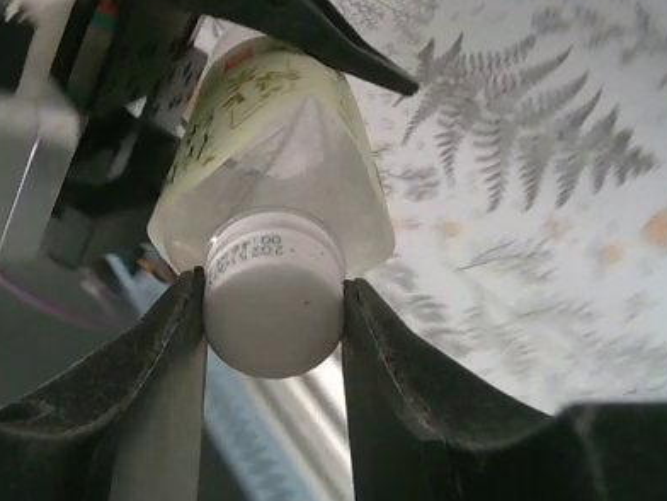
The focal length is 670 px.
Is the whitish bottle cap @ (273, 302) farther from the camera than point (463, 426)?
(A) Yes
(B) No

A

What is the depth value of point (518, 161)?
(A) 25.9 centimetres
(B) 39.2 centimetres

B

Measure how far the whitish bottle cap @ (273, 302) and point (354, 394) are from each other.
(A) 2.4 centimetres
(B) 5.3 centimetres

A

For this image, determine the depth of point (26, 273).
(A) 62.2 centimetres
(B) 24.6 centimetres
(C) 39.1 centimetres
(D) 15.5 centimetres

A

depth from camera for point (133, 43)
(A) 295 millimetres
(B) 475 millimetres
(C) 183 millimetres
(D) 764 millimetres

C

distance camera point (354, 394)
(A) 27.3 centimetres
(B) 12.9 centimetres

B

